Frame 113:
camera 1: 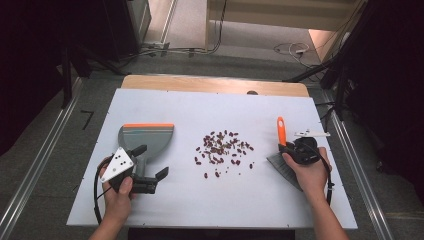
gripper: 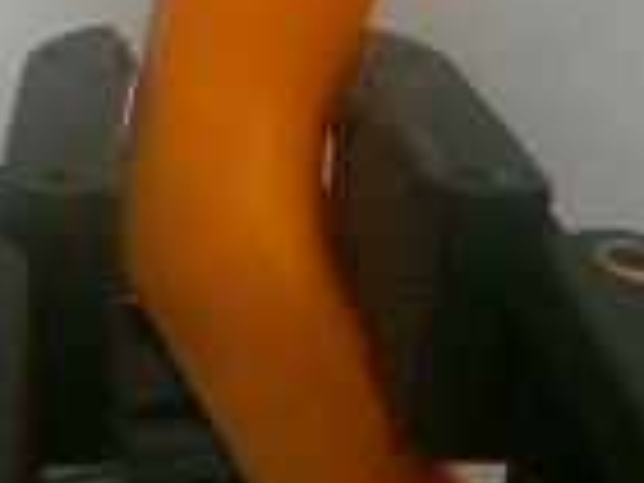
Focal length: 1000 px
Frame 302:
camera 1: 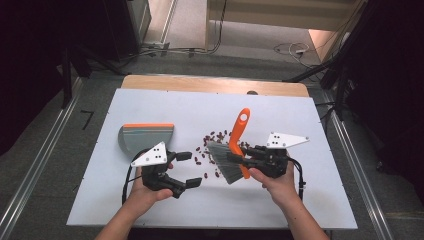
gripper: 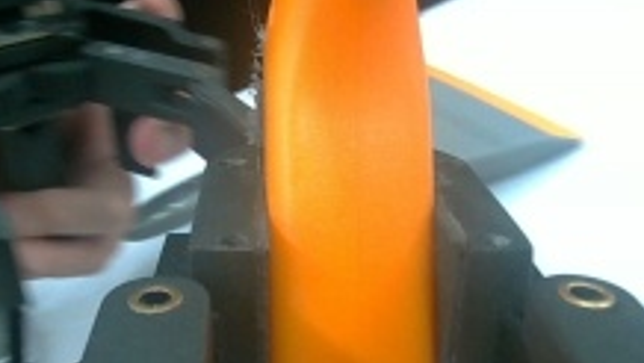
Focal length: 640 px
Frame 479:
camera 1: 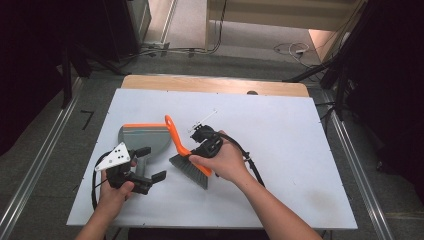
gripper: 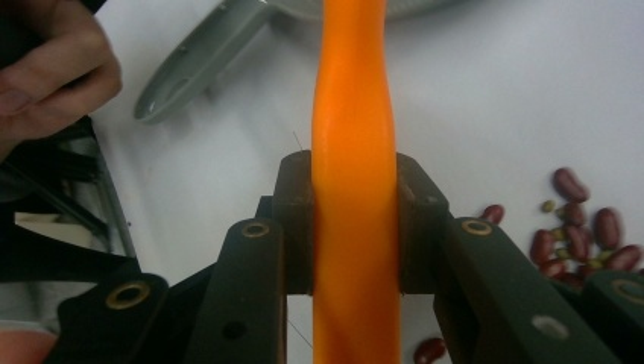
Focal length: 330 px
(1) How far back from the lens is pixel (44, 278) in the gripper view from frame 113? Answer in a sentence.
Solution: The distance from the camera to pixel (44, 278) in the gripper view from frame 113 is 2.8 in.
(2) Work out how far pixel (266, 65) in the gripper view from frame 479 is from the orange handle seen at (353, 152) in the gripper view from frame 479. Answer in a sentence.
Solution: Going straight from pixel (266, 65) in the gripper view from frame 479 to the orange handle seen at (353, 152) in the gripper view from frame 479 covers 6.3 in.
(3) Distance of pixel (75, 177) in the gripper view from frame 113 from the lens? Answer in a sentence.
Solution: Pixel (75, 177) in the gripper view from frame 113 sits 2.9 in from the camera.
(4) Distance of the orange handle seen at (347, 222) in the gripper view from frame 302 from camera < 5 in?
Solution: yes
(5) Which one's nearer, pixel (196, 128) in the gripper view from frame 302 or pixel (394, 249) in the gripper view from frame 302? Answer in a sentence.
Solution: Measured from the camera, the closer of pixel (196, 128) in the gripper view from frame 302 and pixel (394, 249) in the gripper view from frame 302 is pixel (394, 249) in the gripper view from frame 302.
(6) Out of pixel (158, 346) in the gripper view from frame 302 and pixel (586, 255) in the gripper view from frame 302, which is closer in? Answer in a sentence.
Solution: Comparing how far pixel (158, 346) in the gripper view from frame 302 and pixel (586, 255) in the gripper view from frame 302 are from the camera, the nearer is pixel (158, 346) in the gripper view from frame 302.
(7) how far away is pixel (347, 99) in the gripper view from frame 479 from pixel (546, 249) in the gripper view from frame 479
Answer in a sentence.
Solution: The direct distance between pixel (546, 249) in the gripper view from frame 479 and pixel (347, 99) in the gripper view from frame 479 works out to 4.6 in.
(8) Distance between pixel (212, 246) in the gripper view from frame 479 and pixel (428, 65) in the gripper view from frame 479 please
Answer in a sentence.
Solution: As the crow flies, pixel (212, 246) in the gripper view from frame 479 to pixel (428, 65) in the gripper view from frame 479 is 6.4 in.
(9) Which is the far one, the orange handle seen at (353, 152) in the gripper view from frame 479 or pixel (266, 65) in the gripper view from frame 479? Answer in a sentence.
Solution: Out of the orange handle seen at (353, 152) in the gripper view from frame 479 and pixel (266, 65) in the gripper view from frame 479, the one further from the camera is pixel (266, 65) in the gripper view from frame 479.
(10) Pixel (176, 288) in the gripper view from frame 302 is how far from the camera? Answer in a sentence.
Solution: Pixel (176, 288) in the gripper view from frame 302 has a depth from the camera of 2.8 in.
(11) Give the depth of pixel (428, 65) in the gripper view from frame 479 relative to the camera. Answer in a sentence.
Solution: Pixel (428, 65) in the gripper view from frame 479 has a depth from the camera of 6.7 in.
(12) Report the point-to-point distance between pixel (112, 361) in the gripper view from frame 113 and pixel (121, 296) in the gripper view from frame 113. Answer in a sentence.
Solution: The real-world distance between pixel (112, 361) in the gripper view from frame 113 and pixel (121, 296) in the gripper view from frame 113 is approximately 0.2 in.
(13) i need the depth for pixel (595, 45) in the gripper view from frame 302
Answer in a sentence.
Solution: The distance between the lens and pixel (595, 45) in the gripper view from frame 302 is 17.9 in.
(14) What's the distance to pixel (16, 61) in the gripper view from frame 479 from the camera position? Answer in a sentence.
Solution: Along the camera's viewing axis, pixel (16, 61) in the gripper view from frame 479 is 5.9 in out.
